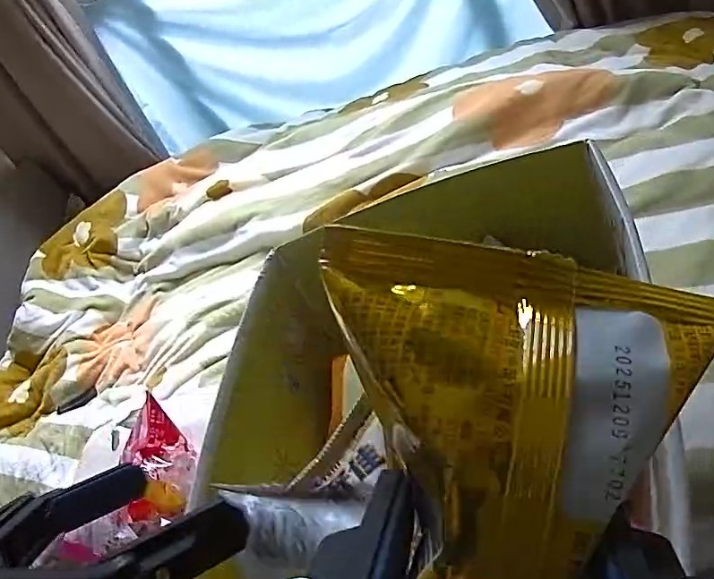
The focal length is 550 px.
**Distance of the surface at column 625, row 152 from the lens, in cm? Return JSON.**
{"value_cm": 76.9}

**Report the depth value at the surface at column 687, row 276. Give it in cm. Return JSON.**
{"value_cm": 54.9}

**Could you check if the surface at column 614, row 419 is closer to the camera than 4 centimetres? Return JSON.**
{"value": false}

